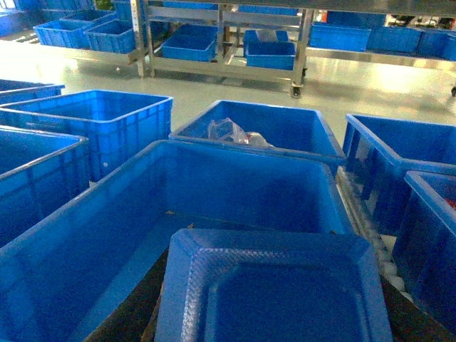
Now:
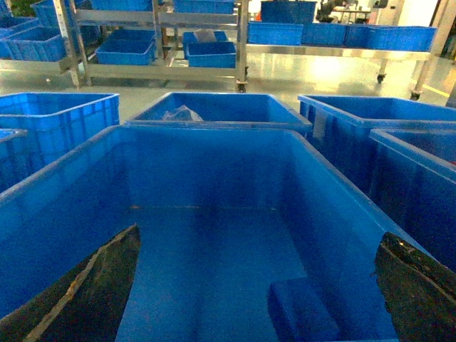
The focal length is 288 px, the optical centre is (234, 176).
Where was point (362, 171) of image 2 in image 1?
[394, 209]
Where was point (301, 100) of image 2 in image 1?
[348, 120]
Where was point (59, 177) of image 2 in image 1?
[105, 193]
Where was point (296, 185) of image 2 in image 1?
[317, 220]
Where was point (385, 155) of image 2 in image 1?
[417, 201]
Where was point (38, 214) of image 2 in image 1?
[84, 225]
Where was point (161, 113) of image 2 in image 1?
[207, 122]
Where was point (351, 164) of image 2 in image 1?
[384, 200]
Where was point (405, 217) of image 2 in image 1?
[425, 271]
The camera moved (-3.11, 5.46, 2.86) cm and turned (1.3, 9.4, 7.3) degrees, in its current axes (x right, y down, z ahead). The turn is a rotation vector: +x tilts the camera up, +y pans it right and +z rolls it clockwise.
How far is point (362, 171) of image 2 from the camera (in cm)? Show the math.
Match in image 1: (394, 209)
Lens distortion: small
Without the rotation = (394, 209) rotated by (-1.3, -9.4, -7.3) degrees = (340, 197)
Disparity in y = 197 - 171 = 26 px
Pixels from centre = 197 - 176 = 21 px
Depth = (focal length × move down - pixels from centre × move ahead) / disparity = (288 × 5.46 - 21 × 2.86) / 26 = (1572.48 - 60.06) / 26 = 1512.42 / 26 = 58.2 cm
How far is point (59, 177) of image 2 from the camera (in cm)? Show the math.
Match in image 1: (105, 193)
Lens distortion: small
Without the rotation = (105, 193) rotated by (-1.3, -9.4, -7.3) degrees = (47, 223)
Disparity in y = 223 - 177 = 46 px
Pixels from centre = 223 - 176 = 47 px
Depth = (focal length × move down - pixels from centre × move ahead) / disparity = (288 × 5.46 - 47 × 2.86) / 46 = (1572.48 - 134.42) / 46 = 1438.06 / 46 = 31.3 cm
